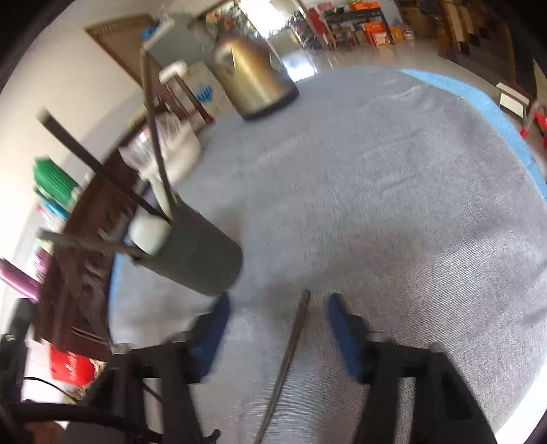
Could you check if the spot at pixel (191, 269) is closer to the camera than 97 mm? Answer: nope
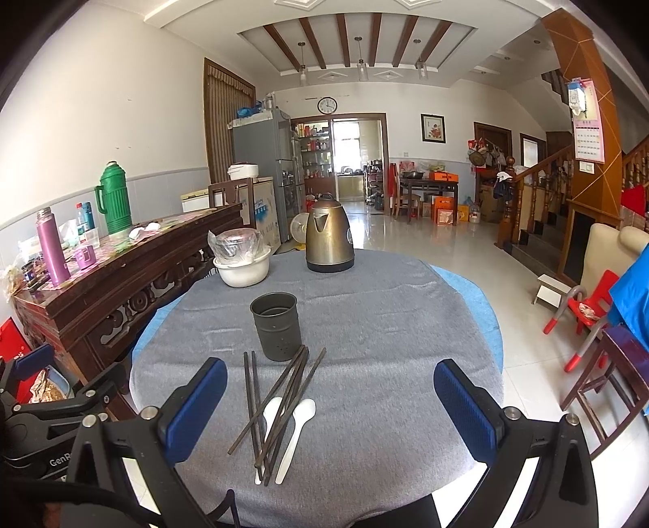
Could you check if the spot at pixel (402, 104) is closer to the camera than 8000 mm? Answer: yep
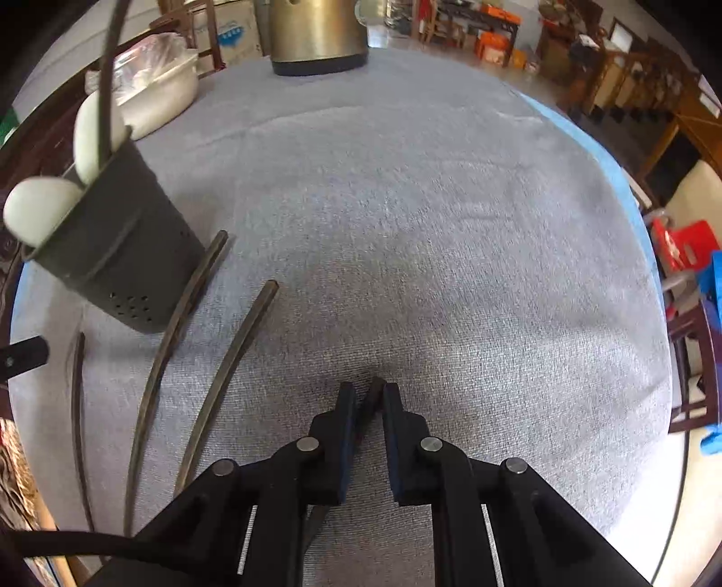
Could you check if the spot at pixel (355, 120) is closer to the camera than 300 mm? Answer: yep
